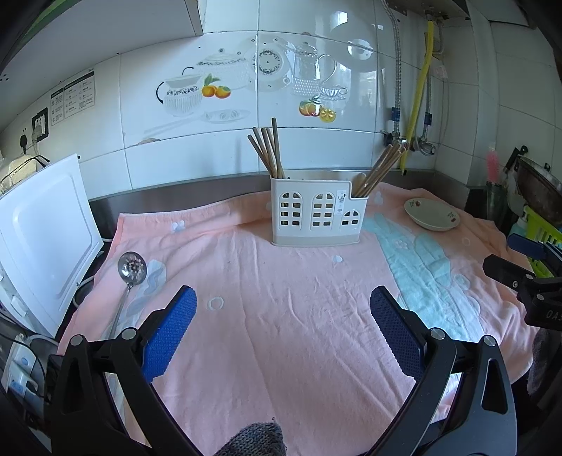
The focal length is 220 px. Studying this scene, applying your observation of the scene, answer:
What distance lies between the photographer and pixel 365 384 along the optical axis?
0.194 m

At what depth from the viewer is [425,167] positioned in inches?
25.27

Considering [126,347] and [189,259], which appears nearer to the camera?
[126,347]

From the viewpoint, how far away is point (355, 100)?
0.478m

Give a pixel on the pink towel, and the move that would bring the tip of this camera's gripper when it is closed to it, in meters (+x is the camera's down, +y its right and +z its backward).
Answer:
(281, 333), offset (0.109, -0.003, -0.137)

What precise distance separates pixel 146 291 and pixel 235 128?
38.7 centimetres

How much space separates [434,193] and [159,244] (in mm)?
891

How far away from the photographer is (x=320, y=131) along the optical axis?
19.86 inches

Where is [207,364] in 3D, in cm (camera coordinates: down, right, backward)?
(17.1, -9.4, -21.8)

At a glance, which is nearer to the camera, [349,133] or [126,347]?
[126,347]

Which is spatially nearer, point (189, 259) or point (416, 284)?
point (416, 284)

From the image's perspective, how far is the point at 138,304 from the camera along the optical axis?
28.0 centimetres

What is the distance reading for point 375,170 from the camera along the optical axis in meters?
0.364

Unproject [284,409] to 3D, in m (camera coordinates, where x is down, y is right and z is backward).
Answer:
(0.199, 0.001, -0.173)

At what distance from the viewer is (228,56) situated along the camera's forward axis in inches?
14.03

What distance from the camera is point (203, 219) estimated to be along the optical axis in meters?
0.482

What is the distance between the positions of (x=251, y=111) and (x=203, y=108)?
0.361 ft

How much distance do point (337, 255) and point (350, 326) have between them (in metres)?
0.167
